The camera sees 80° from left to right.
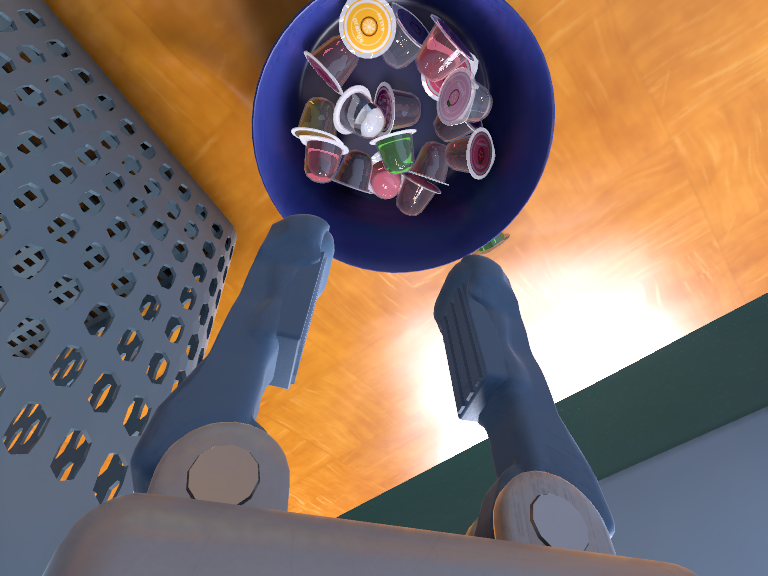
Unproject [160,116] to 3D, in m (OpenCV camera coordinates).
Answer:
(-0.160, -0.123, 0.324)

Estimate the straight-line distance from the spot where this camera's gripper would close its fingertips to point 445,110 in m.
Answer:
0.202

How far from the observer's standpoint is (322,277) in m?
0.114

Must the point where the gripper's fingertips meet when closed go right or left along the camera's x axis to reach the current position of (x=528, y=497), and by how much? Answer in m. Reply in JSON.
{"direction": "right", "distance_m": 0.022}

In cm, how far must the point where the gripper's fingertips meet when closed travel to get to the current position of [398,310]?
31.6

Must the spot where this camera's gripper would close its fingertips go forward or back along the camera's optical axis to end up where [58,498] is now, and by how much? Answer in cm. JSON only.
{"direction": "forward", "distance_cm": 2.8}

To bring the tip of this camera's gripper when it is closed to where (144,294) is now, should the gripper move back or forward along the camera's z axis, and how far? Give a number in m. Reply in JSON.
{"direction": "forward", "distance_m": 0.114}

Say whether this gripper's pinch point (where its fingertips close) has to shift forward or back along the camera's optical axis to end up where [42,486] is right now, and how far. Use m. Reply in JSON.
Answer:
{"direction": "forward", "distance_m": 0.025}

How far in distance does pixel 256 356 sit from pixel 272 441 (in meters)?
0.019

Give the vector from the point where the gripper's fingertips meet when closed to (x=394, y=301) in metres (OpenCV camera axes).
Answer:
(0.009, 0.017, 0.309)

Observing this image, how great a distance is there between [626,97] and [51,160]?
1.207 ft

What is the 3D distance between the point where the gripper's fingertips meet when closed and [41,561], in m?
0.138

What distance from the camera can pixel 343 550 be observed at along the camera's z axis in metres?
0.044

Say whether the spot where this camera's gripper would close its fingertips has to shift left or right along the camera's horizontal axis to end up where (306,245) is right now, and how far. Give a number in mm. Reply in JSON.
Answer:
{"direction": "left", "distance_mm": 19}

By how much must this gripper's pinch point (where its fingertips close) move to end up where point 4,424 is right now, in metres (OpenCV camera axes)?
(-0.124, 0.048, 0.024)

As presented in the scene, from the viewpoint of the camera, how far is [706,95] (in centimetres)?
33.7

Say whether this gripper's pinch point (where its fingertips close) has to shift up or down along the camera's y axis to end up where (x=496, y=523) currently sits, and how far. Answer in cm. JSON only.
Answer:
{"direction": "down", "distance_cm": 4.0}

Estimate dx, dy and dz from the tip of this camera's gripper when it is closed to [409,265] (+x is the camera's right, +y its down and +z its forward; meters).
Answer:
(0.017, -0.011, 0.190)

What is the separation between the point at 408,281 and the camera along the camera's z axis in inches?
16.52

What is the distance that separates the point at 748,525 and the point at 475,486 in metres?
0.700
